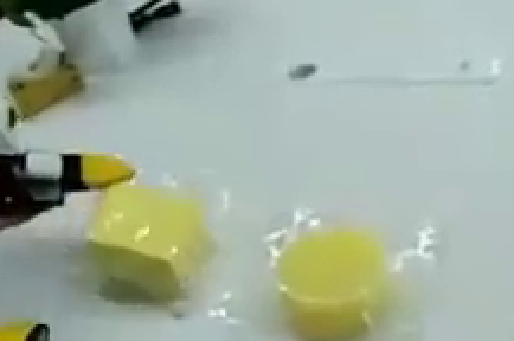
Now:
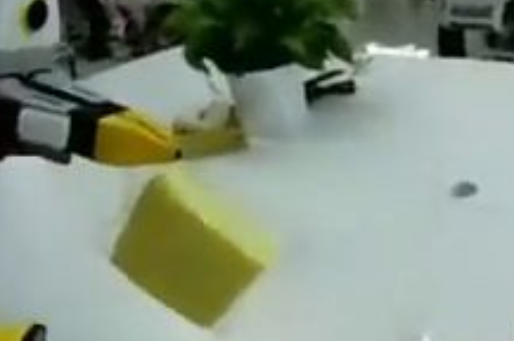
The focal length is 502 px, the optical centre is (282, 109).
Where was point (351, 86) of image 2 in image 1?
[176, 7]
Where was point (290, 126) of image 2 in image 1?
[121, 57]
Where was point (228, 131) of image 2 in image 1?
[62, 75]
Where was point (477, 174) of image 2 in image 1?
[316, 55]
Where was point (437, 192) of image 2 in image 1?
[278, 82]
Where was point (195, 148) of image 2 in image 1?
[32, 102]
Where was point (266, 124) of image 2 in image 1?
[97, 60]
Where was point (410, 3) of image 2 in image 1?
out of view
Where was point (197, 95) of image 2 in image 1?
[26, 51]
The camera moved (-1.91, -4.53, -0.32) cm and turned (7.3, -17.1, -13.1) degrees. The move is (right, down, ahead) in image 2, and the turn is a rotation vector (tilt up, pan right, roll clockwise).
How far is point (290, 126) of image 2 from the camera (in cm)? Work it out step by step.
Match in image 1: (121, 57)
Lens distortion: too large to triangulate
Estimated depth ≈ 95.3 cm
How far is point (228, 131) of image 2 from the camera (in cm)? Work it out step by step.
Match in image 1: (62, 75)
Lens distortion: too large to triangulate
Estimated depth ≈ 90.1 cm
